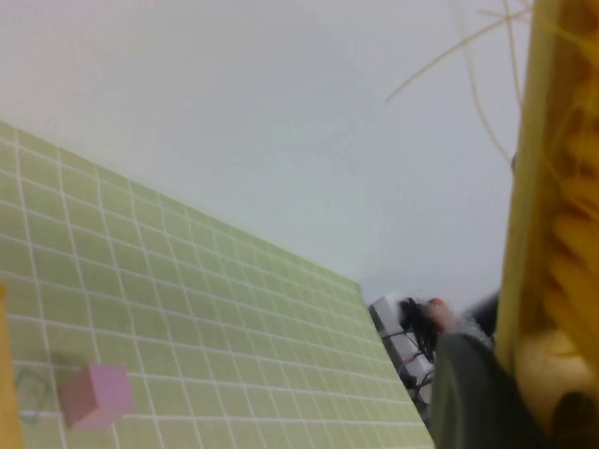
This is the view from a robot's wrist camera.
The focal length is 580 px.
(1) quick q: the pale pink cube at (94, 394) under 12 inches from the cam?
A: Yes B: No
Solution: B
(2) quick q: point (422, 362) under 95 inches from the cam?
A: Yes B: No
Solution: A
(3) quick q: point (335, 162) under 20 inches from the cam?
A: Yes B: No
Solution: B
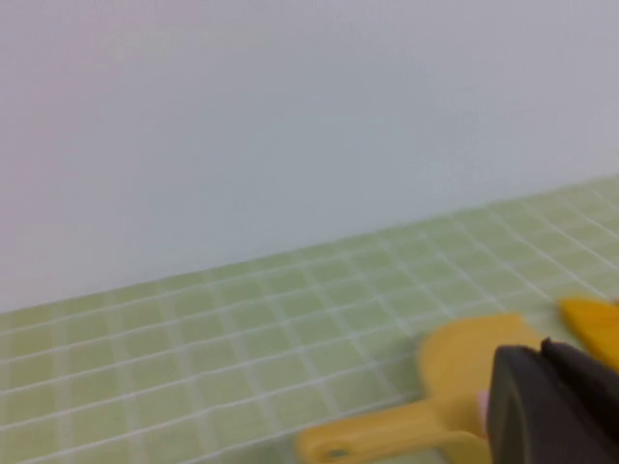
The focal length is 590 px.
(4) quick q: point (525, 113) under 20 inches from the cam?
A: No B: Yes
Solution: A
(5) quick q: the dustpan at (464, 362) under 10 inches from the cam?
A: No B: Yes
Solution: A
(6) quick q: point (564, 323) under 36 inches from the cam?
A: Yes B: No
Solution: A
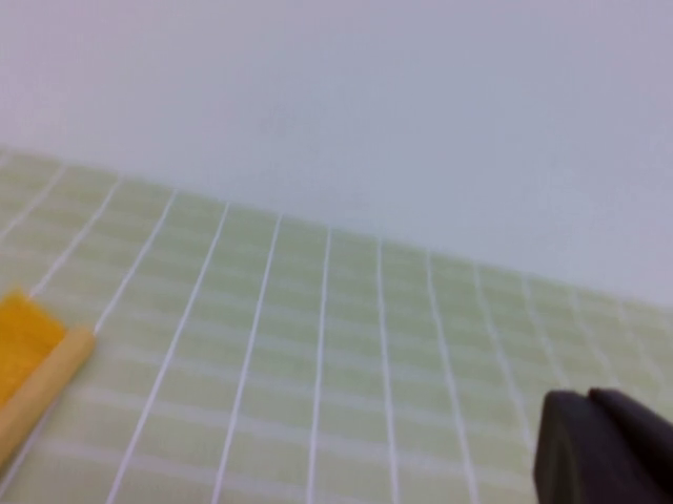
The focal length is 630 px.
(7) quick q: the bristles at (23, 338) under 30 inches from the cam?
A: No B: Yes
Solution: B
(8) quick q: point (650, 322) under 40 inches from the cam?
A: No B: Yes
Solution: B
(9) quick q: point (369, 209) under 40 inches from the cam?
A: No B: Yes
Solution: B
